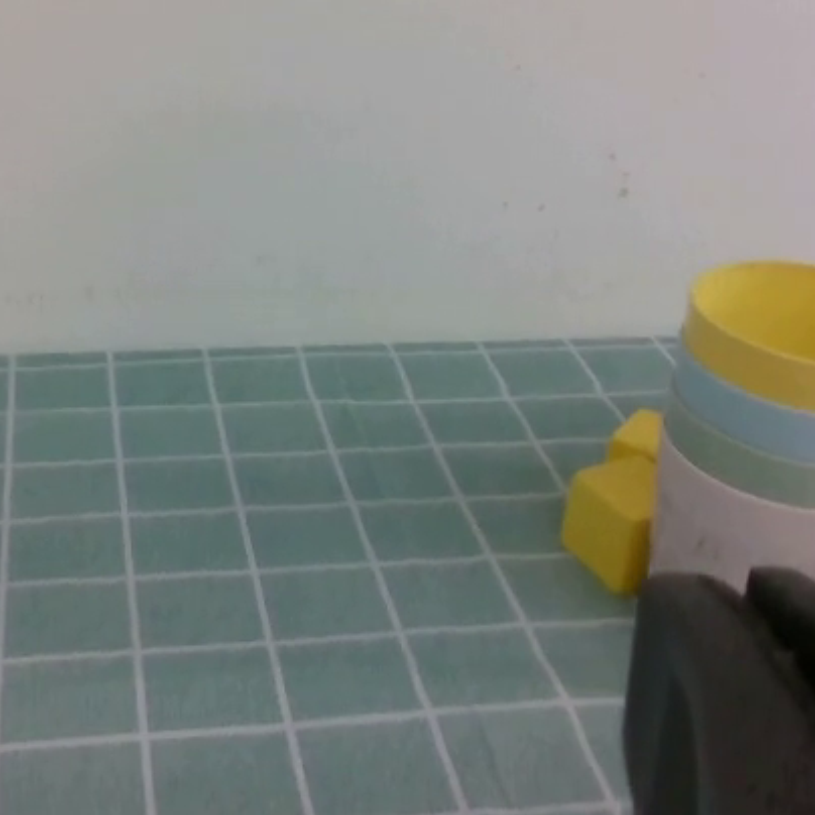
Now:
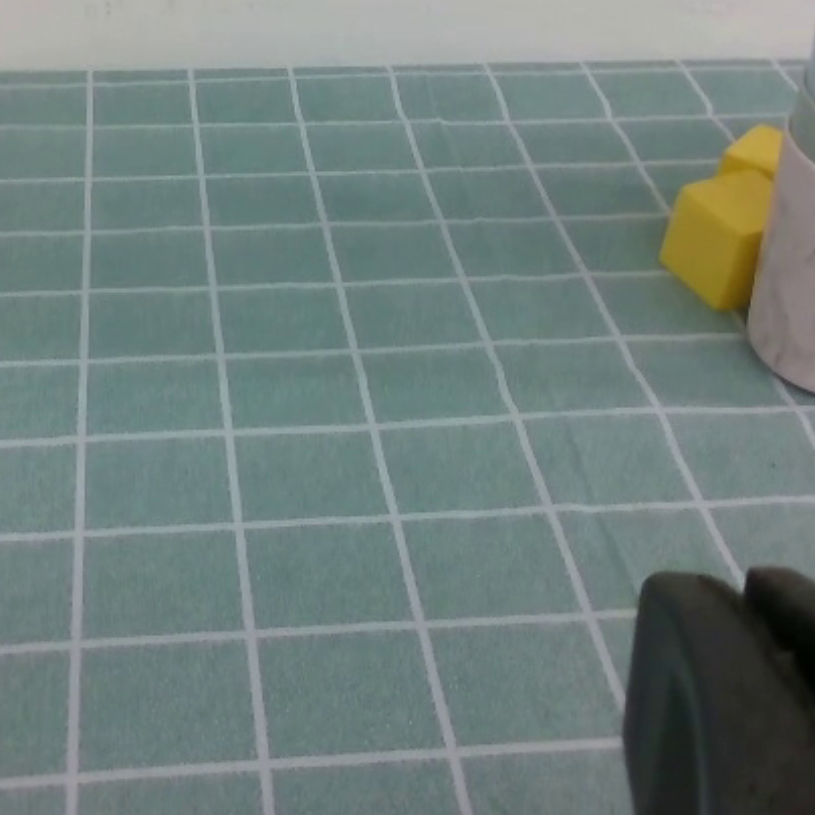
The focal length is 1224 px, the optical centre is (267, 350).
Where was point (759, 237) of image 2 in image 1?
[648, 524]
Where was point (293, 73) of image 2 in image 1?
[208, 355]
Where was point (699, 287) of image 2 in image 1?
[599, 570]
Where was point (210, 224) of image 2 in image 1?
[128, 511]
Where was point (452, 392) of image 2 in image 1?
[367, 685]
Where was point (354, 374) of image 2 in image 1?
[269, 668]
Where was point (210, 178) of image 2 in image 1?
[128, 462]
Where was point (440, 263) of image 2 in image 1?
[352, 547]
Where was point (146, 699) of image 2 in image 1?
out of view
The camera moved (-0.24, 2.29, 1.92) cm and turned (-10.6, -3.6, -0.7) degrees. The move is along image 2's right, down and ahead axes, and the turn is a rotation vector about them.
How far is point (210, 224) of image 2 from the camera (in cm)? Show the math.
Same point in image 1: (128, 511)
Lens distortion: small
Without the rotation = (128, 511) rotated by (10.6, 3.6, 0.7) degrees = (206, 282)
Shift in y = 282 - 224 = 58 px
Pixels from centre = 282 - 350 = -68 px
Depth = (focal length · move down - pixels from centre · move ahead) / shift = (1224 · 2.29 - (-68) · 1.92) / 58 = (2802.96 - (-130.56)) / 58 = 2933.52 / 58 = 50.6 cm
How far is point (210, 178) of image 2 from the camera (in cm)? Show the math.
Same point in image 1: (128, 462)
Lens distortion: small
Without the rotation = (128, 462) rotated by (10.6, 3.6, 0.7) degrees = (206, 234)
Shift in y = 234 - 178 = 56 px
Pixels from centre = 234 - 350 = -116 px
Depth = (focal length · move down - pixels from centre · move ahead) / shift = (1224 · 2.29 - (-116) · 1.92) / 56 = (2802.96 - (-222.72)) / 56 = 3025.68 / 56 = 54.0 cm
